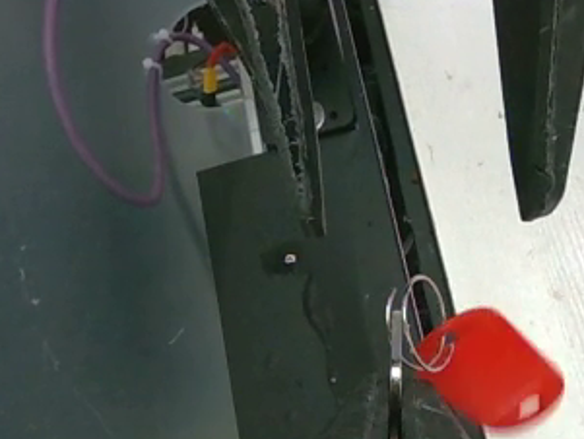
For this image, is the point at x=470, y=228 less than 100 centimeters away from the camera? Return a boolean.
true
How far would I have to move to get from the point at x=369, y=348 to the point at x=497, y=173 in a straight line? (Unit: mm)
150
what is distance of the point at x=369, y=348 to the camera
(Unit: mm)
500
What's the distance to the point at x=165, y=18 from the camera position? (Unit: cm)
64.7
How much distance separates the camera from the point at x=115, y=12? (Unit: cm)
66.3
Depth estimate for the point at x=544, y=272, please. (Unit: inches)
19.1
